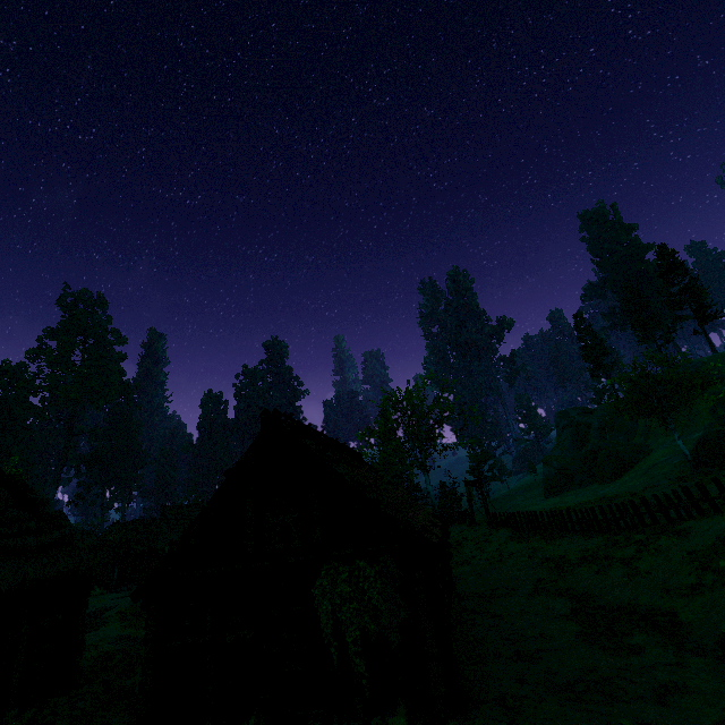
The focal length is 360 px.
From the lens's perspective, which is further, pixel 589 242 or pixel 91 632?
pixel 589 242

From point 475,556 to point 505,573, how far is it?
4.41 m

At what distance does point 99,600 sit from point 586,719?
35.5m

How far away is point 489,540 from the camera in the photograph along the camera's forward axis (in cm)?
2534

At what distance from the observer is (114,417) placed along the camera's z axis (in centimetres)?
7438

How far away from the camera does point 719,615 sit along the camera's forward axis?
9992 mm

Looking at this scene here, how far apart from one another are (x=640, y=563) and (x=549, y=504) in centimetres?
2710

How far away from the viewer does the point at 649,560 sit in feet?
46.3

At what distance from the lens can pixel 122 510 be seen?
2945 inches

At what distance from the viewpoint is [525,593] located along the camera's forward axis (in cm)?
1681

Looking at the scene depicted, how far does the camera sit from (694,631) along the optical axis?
1031 cm

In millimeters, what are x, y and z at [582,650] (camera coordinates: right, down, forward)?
(6311, 8258, 10383)

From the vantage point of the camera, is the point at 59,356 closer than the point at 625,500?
No

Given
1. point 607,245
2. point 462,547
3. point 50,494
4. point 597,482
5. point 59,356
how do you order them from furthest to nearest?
point 607,245, point 59,356, point 50,494, point 597,482, point 462,547

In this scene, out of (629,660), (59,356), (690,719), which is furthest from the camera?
(59,356)

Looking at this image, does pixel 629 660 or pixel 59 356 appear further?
pixel 59 356

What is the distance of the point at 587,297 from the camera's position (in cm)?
7938

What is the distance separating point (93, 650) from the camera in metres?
16.0

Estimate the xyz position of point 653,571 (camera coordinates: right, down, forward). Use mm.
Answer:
(10765, 7743, 13430)

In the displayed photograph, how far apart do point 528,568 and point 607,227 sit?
81.1 metres

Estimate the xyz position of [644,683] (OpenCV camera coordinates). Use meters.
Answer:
(6.49, 7.40, 8.35)

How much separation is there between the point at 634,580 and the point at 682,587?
2.24 m

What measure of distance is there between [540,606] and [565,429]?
54835 mm
